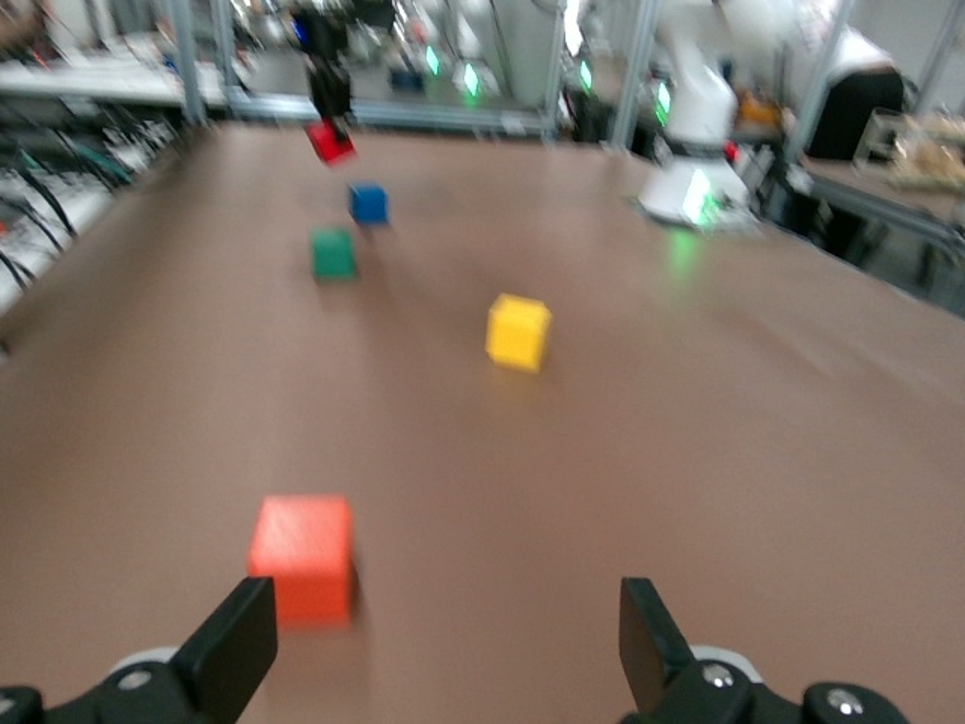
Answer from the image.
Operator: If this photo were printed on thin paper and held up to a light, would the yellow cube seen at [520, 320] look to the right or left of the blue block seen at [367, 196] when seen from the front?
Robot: Right.
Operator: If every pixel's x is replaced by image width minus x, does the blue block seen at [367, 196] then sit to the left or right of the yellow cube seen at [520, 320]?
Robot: Right.
